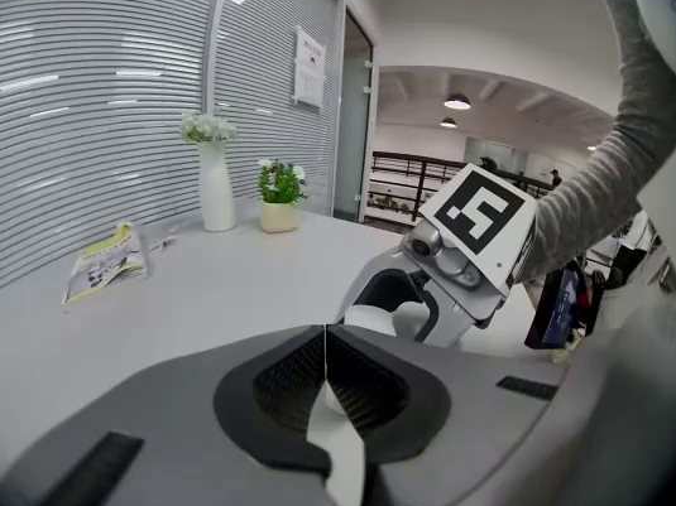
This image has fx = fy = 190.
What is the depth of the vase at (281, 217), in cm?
51.4
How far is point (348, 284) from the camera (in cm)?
31.5
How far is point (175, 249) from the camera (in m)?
0.397
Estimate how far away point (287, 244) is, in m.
0.445
